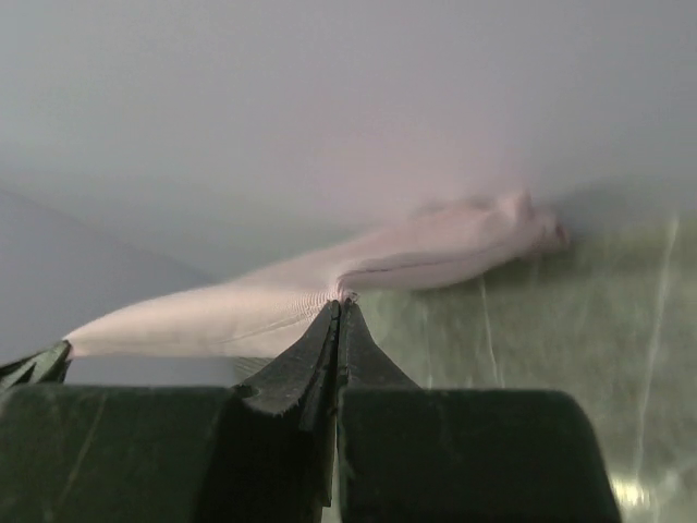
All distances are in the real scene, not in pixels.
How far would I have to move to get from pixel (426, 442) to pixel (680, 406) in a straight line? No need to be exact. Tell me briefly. Somewhere around 51 centimeters.
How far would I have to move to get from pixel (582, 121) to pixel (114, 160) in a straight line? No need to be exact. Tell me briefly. Somewhere around 55 centimeters.
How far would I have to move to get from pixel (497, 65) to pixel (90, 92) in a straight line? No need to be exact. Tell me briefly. Somewhere around 41 centimeters.
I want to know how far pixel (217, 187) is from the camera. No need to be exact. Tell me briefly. Approximately 58 centimeters.
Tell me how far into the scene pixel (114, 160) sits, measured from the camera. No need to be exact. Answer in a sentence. I'd estimate 56 centimeters.
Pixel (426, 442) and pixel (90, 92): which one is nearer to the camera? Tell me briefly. Pixel (426, 442).
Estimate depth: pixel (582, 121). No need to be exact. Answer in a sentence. It's about 38 centimeters away.
